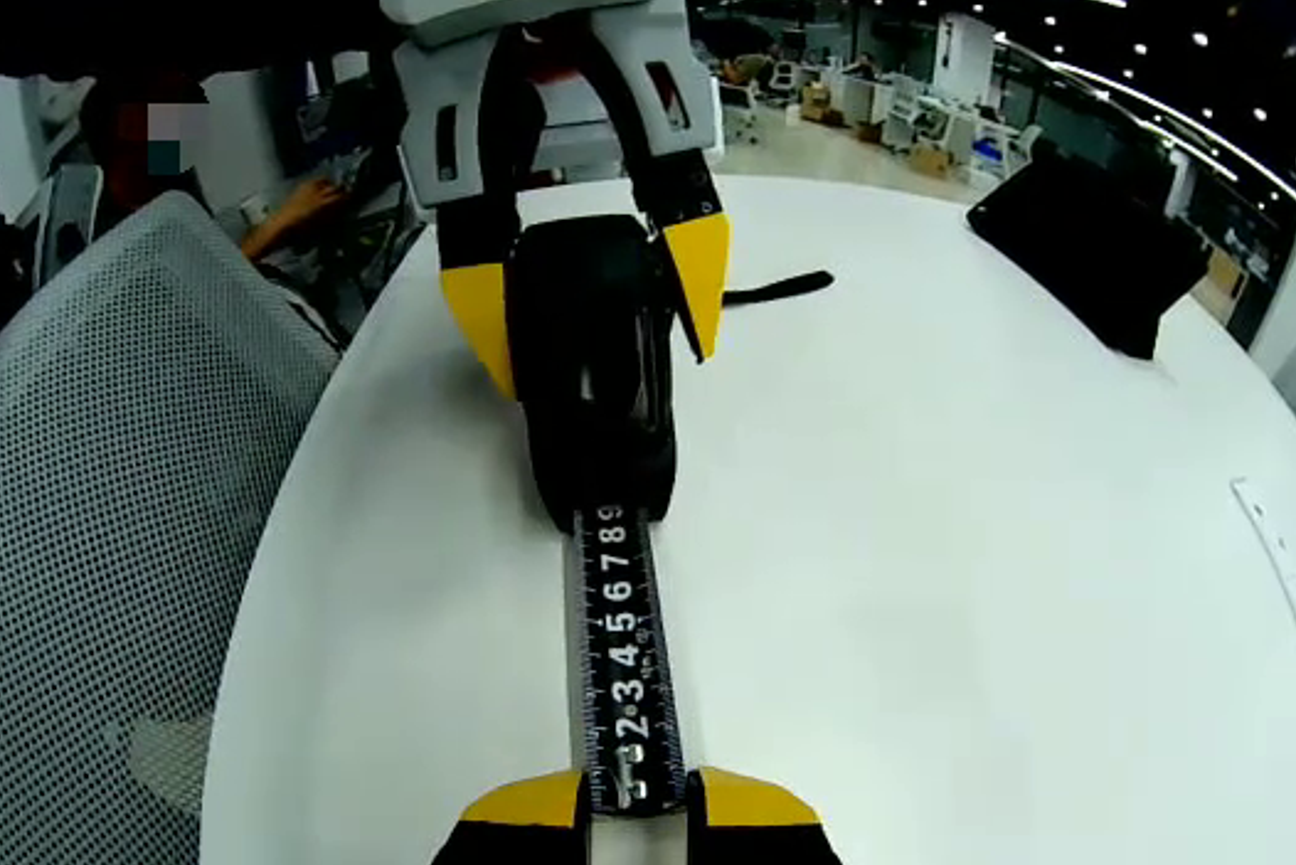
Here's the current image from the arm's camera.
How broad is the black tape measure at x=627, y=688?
2.2 cm
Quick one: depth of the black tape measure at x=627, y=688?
13.1 cm
